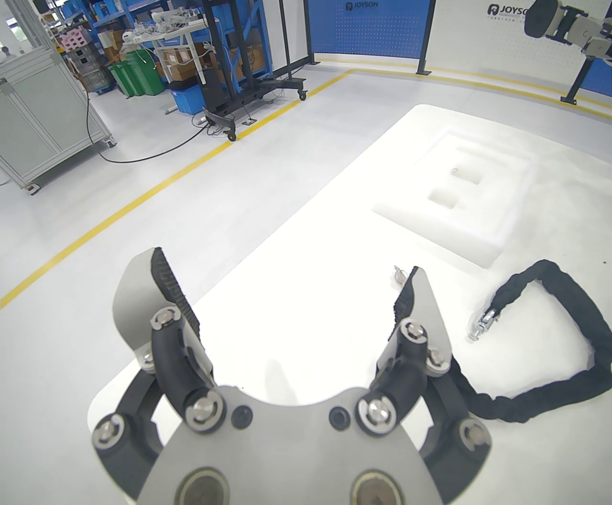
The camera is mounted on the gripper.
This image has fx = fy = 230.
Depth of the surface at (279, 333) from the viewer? Approx. 11.5 in.
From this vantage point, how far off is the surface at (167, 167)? Approx. 72.9 in.
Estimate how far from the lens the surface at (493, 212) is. Approx. 13.3 in.
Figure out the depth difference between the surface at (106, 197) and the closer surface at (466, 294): Approx. 54.7 in.
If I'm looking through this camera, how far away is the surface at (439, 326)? Approx. 3.5 in.
